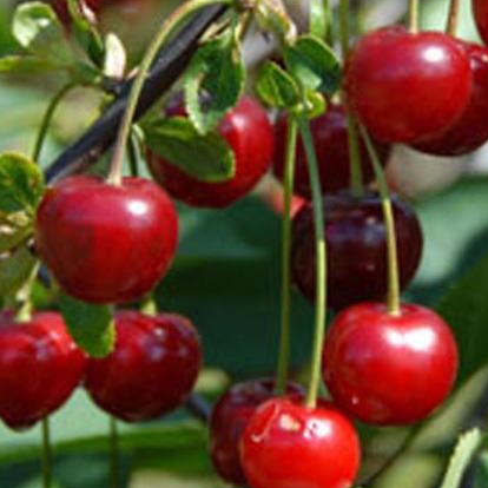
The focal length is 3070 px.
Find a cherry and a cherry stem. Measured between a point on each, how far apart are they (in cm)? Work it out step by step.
Cherry: pixel (106, 237), depth ≈ 42.3 cm
Cherry stem: pixel (317, 268), depth ≈ 45.2 cm
Offset across the image ≈ 2.9 cm
Depth offset = 45.2 - 42.3 = 2.9 cm
Distance = √(offset across the image² + depth offset²) = √(2.9² + 2.9²) = 4.1 cm
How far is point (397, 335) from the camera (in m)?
0.447
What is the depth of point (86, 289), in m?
0.427
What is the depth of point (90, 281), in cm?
42.5
